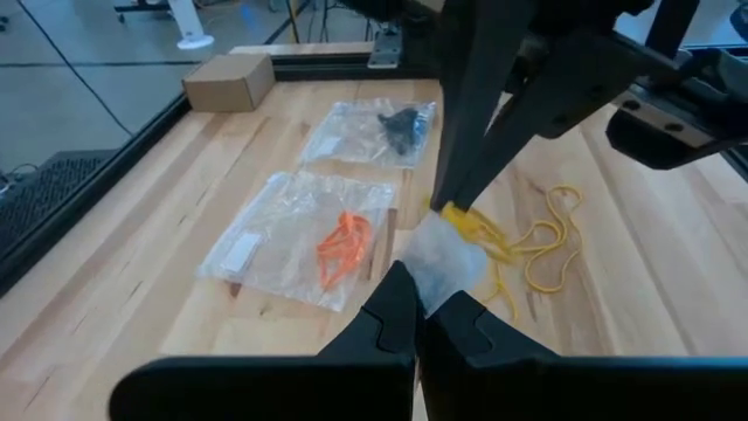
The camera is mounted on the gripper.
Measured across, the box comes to 13.9 centimetres.
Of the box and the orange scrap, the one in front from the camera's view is the orange scrap.
